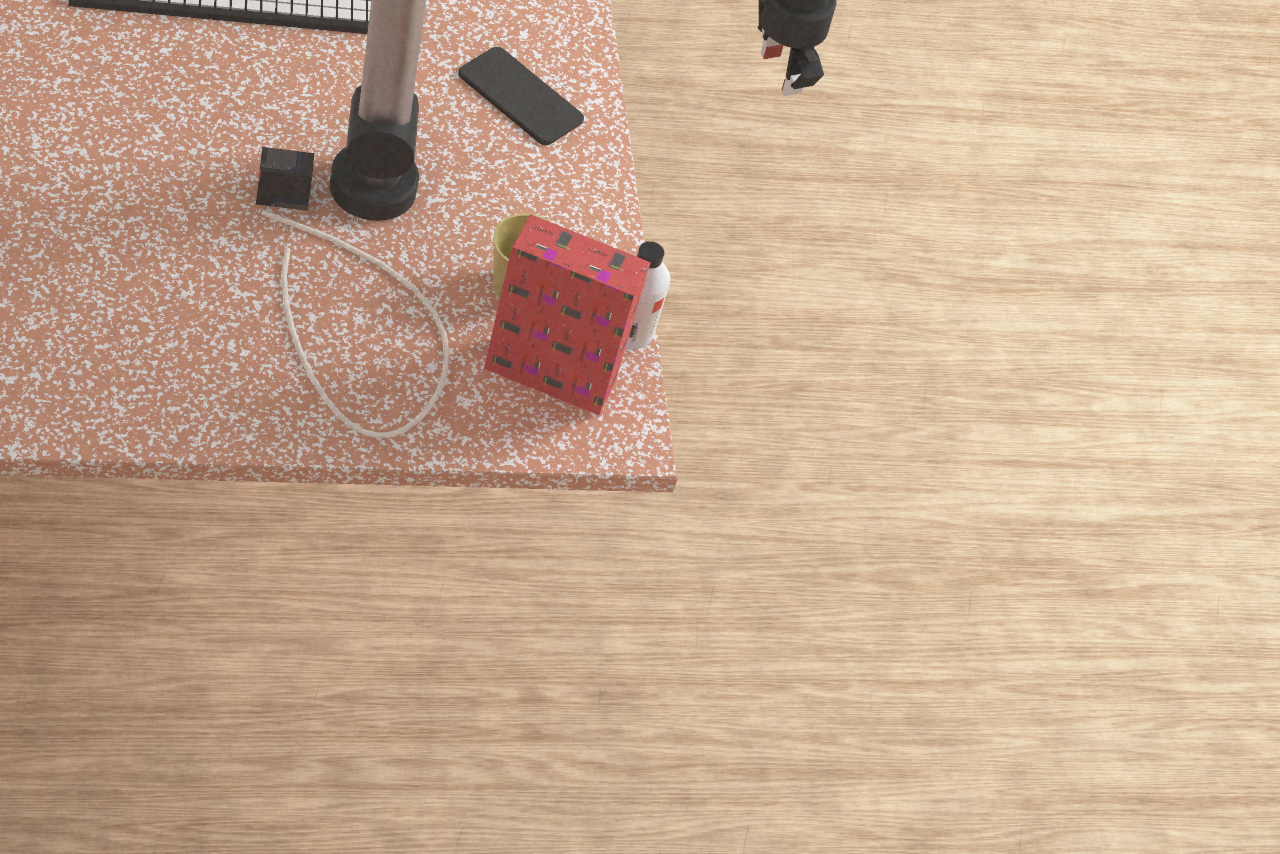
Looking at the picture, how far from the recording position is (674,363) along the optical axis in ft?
13.008

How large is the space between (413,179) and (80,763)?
85.6 centimetres

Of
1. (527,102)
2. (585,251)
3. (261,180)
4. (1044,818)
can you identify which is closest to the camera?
(585,251)

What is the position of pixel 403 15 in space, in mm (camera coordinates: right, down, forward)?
(-262, -456, 2978)

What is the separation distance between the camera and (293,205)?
3.198m

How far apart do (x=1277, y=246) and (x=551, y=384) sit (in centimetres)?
171.9

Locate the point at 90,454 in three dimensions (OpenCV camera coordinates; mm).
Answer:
(-600, 30, 2934)

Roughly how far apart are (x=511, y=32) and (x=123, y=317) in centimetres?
69.5

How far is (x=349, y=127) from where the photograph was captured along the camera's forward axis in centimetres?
314.6

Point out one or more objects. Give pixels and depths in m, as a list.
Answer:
- phone (521,95): 3.378 m

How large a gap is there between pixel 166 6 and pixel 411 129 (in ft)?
1.386

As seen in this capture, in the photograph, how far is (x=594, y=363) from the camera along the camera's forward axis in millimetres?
3037

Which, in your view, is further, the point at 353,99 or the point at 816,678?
the point at 816,678

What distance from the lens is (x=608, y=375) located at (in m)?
3.043

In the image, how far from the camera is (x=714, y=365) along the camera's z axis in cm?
397.7

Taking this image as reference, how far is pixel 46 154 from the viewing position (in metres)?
3.182

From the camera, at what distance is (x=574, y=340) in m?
3.020

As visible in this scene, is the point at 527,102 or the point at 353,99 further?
the point at 527,102
